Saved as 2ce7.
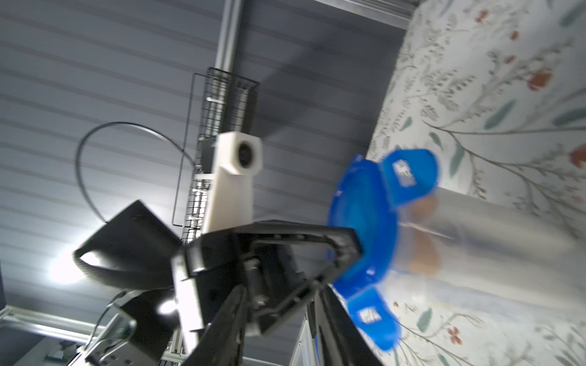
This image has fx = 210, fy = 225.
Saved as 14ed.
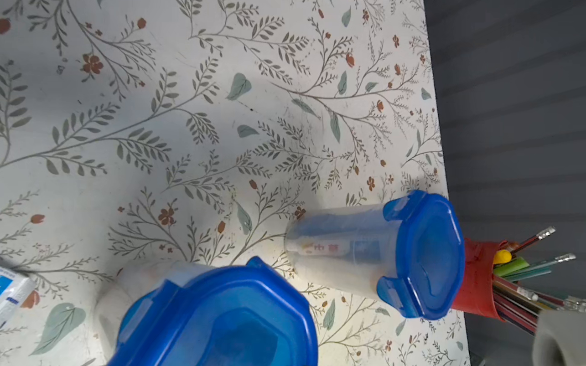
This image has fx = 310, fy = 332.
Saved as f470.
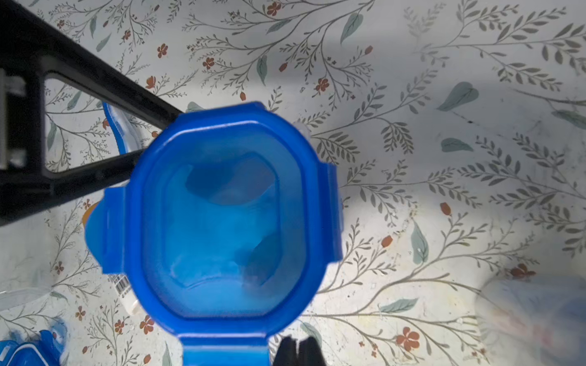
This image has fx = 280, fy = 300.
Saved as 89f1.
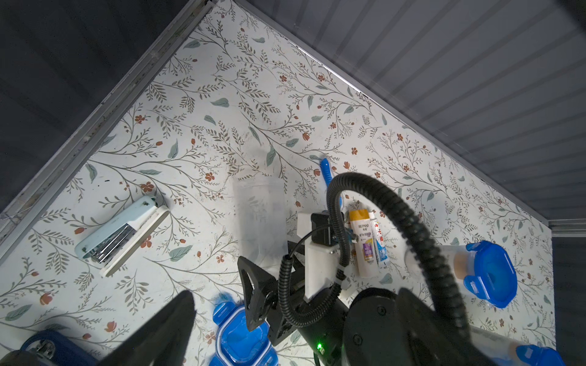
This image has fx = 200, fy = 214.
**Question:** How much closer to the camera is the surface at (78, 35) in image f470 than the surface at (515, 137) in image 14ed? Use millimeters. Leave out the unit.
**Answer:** 94

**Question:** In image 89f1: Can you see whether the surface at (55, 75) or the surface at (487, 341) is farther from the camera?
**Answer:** surface at (487, 341)

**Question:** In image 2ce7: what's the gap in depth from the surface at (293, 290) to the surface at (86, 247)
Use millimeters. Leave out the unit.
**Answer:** 23

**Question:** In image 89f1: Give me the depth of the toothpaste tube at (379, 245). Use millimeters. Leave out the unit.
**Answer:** 416

